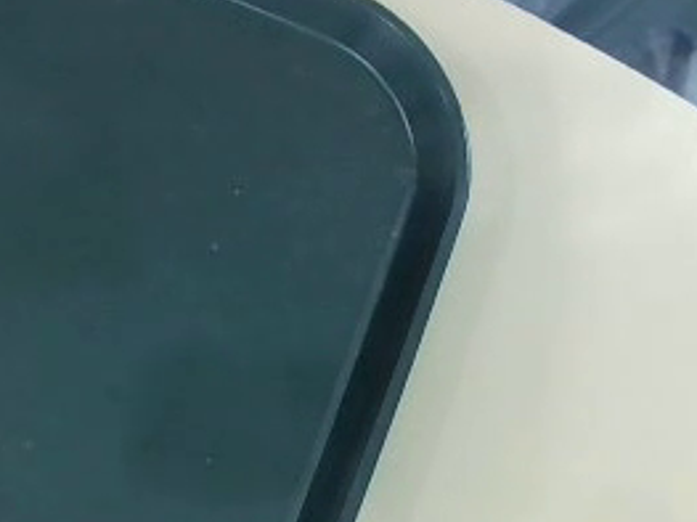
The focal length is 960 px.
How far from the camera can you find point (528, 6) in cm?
124.8

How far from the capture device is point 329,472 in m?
0.282

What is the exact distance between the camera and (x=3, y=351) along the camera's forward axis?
26.8 centimetres

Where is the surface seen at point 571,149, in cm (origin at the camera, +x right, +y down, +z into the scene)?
(7.9, -4.0, 33.2)

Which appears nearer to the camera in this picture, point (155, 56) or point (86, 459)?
point (86, 459)

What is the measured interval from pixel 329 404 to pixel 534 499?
7.7cm

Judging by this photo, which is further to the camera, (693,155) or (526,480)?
(693,155)

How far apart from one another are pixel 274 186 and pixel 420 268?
0.052 metres

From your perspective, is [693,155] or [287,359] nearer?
[287,359]

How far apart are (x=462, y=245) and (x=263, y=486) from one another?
0.102 m

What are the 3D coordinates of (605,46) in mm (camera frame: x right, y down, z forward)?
(316, -263, 1124)

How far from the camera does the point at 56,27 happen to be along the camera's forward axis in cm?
29.0

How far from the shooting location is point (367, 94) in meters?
0.311

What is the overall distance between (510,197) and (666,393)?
0.088 m

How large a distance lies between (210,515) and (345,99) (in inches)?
5.44

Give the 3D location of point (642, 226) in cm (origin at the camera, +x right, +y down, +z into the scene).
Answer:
(10.6, -1.4, 33.4)

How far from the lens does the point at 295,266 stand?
0.295 meters

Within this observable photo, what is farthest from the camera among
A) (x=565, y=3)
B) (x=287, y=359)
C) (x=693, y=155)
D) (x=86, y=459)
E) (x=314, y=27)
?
(x=565, y=3)

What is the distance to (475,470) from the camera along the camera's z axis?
0.991 ft

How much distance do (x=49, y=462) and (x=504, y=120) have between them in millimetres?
188

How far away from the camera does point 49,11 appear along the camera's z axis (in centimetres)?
29.0

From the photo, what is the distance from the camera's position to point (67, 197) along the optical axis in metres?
0.281

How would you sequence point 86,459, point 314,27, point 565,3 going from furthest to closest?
1. point 565,3
2. point 314,27
3. point 86,459
